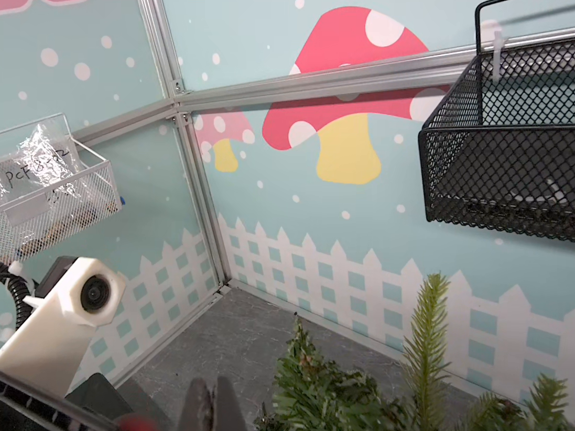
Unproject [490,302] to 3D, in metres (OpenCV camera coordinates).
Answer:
(0.261, 0.109, 0.541)

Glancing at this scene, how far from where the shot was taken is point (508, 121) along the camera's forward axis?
0.41 metres

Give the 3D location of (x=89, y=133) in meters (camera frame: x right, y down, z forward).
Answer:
(-0.361, -0.140, 0.580)

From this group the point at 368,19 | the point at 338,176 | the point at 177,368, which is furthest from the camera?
the point at 177,368

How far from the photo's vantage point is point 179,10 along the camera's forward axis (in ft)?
2.12

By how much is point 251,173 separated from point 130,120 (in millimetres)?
261

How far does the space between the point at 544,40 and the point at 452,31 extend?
0.318 ft

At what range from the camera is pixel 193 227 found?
832 mm

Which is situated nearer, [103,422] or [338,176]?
[103,422]

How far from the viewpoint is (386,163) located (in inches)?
21.34

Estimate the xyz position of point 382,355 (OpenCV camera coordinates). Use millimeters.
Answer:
(153, 223, 653)

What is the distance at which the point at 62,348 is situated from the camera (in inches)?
7.04

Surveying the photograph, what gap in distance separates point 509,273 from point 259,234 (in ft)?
1.42

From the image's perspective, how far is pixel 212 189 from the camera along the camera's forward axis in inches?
32.43

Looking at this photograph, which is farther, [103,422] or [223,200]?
[223,200]

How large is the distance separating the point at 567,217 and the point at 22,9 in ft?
2.33

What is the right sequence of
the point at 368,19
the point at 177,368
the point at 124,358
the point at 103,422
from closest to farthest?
the point at 103,422, the point at 368,19, the point at 177,368, the point at 124,358

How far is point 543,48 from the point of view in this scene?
35.9 cm

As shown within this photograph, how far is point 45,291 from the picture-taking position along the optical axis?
0.610ft

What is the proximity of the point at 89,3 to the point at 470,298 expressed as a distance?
29.86 inches

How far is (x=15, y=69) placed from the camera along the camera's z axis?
19.18 inches

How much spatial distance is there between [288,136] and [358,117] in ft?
0.44

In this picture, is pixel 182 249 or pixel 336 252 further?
pixel 182 249
